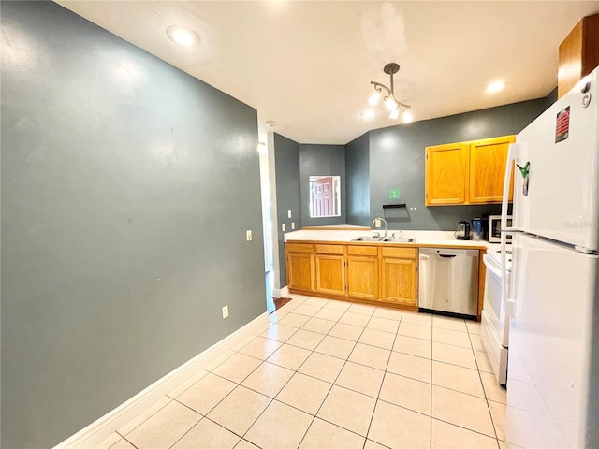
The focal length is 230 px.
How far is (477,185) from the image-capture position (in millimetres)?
2699

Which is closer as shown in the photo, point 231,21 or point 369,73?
point 231,21

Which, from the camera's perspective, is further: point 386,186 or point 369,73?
point 386,186

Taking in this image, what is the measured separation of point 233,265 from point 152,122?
1416 millimetres

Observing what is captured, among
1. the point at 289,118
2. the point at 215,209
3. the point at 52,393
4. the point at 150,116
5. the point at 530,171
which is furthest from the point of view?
the point at 289,118

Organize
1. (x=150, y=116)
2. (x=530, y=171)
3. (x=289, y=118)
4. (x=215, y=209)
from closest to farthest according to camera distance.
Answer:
(x=530, y=171)
(x=150, y=116)
(x=215, y=209)
(x=289, y=118)

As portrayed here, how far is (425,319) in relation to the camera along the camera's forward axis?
272 centimetres

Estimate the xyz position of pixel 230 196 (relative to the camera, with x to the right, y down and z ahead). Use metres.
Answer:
(-0.70, -0.28, 2.38)

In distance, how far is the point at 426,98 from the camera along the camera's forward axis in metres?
2.48

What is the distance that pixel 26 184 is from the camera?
1.17m

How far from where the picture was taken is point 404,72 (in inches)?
77.9

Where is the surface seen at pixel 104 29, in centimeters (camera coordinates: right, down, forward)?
(-120, -120, 144)

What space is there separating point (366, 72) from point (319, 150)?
2.19m

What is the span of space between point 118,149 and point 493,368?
312 cm

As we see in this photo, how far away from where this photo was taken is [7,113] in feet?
3.62

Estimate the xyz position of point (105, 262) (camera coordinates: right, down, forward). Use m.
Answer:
(-1.21, 0.24, 1.45)

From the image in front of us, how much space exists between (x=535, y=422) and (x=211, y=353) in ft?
6.98

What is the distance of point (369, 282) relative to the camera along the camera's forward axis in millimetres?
3086

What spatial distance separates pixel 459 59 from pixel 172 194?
8.08 feet

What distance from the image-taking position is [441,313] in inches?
110

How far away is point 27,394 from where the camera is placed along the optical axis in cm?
115

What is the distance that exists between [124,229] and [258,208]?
1.43 metres

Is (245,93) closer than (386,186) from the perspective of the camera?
Yes
